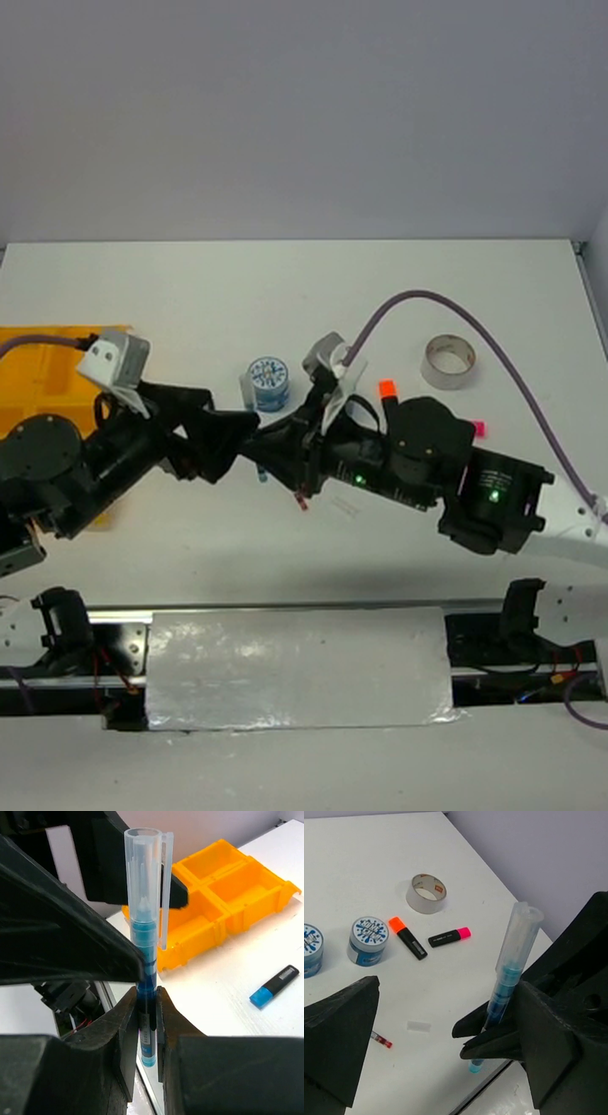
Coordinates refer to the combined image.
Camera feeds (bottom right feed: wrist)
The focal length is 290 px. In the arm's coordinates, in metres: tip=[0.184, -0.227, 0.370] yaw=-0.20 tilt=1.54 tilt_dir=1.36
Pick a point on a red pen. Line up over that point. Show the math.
Red pen: at (382, 1039)
Where the gripper would land: (348, 1102)
Offset right in the image ~ 0.031 m
Offset up in the image ~ 0.094 m
Image right, in the arm's axes = (cos(yaw), sin(yaw)) = (cos(-0.20), sin(-0.20)) = (0.980, -0.199)
Image up, in the arm's axes = (-sin(yaw), cos(yaw)) = (0.199, 0.980)
Move = offset right * image right + offset up * image up = 0.031 * (0.980, -0.199) + 0.094 * (0.199, 0.980) = (0.049, 0.086) m
Target = tip + move = (0.184, -0.227) + (0.049, 0.086) = (0.233, -0.141) m
Distance to move = sqrt(0.049**2 + 0.086**2) = 0.099 m
Lined up before moving (within 0.02 m)? 0.099 >= 0.02, so no
